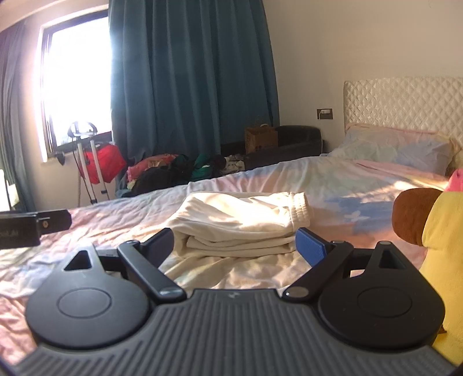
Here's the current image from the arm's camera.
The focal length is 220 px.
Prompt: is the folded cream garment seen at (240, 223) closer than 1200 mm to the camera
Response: Yes

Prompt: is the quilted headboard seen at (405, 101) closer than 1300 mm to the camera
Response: Yes

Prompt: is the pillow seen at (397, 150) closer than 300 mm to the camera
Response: No

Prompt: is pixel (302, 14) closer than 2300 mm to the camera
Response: Yes

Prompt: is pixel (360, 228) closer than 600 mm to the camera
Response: Yes

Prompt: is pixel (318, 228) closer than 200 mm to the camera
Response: No

